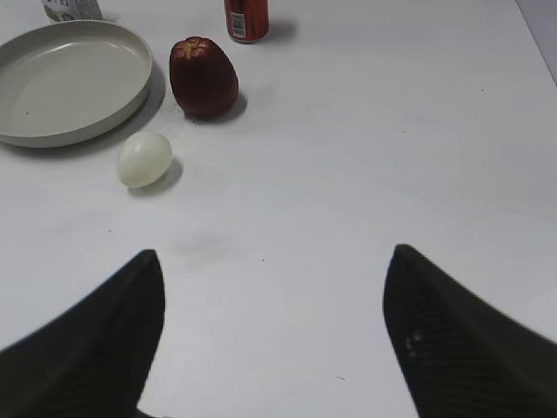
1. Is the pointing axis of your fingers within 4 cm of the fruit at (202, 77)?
No
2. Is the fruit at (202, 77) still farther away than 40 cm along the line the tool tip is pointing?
No
